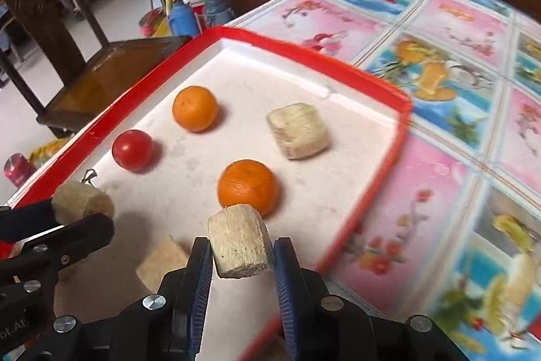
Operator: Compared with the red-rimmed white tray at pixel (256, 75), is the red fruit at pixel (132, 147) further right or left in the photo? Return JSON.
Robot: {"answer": "left"}
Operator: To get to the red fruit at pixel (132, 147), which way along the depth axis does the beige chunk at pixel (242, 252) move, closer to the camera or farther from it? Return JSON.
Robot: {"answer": "farther"}
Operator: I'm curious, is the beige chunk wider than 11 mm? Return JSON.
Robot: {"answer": true}
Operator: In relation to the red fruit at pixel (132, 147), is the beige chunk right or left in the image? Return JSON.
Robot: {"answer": "right"}
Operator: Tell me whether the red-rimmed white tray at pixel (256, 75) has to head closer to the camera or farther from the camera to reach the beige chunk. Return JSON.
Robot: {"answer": "closer"}
